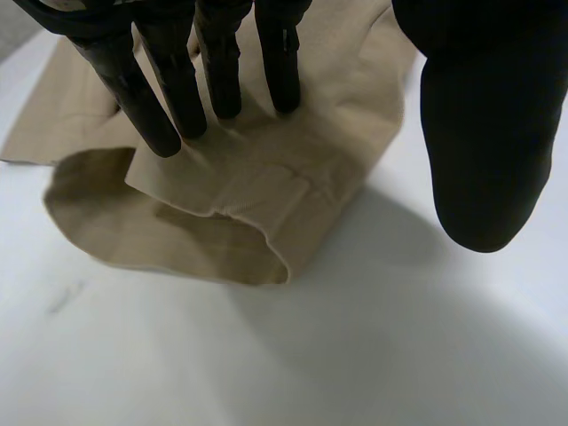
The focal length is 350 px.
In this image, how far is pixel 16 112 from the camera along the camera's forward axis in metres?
0.493

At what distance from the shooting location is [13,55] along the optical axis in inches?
21.93

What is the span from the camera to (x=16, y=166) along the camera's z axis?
0.429m

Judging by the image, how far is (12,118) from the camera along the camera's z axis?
1.601ft

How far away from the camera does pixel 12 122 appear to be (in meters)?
0.479

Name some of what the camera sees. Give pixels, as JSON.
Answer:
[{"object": "cloth", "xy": [266, 204]}]

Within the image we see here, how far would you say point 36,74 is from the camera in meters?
0.520
